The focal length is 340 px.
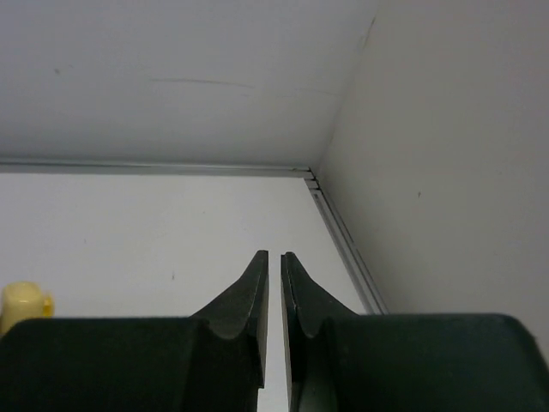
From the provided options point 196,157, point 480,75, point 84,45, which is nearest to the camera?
point 480,75

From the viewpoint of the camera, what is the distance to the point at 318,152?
0.753 m

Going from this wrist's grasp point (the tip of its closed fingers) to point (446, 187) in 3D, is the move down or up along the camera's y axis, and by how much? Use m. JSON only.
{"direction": "up", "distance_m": 0.052}

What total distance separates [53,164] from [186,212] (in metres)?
0.254

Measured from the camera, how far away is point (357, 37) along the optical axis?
0.590 metres

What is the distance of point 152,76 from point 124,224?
0.244 m

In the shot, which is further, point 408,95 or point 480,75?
point 408,95

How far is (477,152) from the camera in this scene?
405mm

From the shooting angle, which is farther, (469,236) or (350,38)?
(350,38)

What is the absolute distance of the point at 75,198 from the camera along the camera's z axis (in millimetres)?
516

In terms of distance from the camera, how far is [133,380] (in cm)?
3.0

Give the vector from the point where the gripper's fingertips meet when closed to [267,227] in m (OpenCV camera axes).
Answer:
(-0.020, 0.008, 0.427)

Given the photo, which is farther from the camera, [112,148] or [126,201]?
[112,148]

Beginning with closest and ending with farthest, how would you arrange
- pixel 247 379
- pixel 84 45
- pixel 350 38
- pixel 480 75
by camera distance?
pixel 247 379 < pixel 480 75 < pixel 84 45 < pixel 350 38

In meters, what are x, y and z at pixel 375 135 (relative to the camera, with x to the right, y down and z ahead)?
(0.164, -0.131, 0.586)

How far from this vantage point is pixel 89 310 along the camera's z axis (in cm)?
40.4

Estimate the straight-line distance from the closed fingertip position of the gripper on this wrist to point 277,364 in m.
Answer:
0.316

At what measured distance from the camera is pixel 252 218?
58.2cm

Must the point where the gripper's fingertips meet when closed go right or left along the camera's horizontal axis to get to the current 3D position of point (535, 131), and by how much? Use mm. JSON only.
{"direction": "right", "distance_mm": 265}

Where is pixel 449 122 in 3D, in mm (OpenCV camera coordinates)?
(222, -116, 441)

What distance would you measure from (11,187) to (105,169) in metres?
0.140

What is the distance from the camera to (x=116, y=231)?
0.493 metres

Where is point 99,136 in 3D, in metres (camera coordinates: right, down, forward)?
(-0.319, -0.131, 0.591)

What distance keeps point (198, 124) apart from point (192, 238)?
0.230 metres

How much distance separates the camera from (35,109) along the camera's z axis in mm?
532

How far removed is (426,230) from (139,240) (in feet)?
1.365

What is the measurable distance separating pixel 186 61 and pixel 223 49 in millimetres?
63
